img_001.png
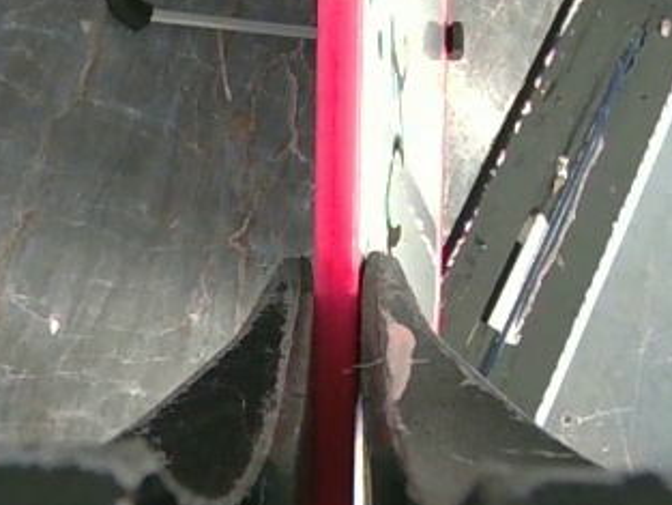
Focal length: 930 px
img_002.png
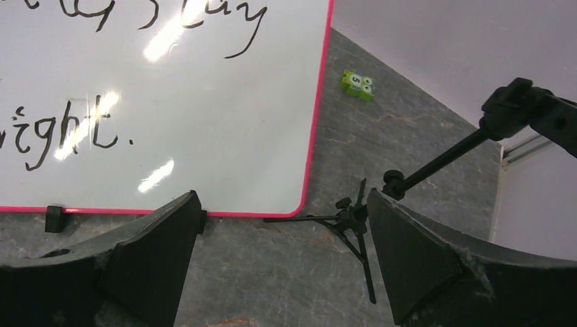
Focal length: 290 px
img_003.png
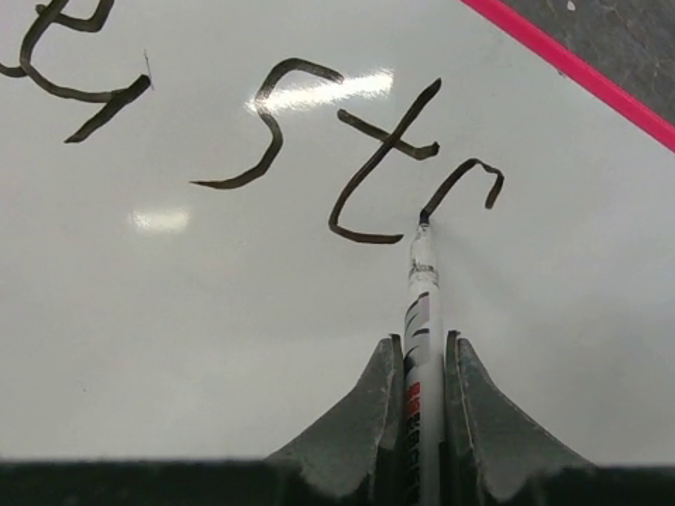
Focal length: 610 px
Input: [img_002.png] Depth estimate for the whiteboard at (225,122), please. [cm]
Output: About 34.7 centimetres.
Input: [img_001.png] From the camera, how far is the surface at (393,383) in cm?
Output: About 9.5 centimetres.
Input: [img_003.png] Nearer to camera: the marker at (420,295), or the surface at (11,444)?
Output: The marker at (420,295).
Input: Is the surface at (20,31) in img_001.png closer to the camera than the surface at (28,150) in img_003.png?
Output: Nope.
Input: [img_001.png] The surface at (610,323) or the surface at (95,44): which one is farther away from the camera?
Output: The surface at (610,323).
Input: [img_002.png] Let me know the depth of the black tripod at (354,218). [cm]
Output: About 37.1 centimetres.
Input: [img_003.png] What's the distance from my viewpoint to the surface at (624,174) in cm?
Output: About 16.9 centimetres.
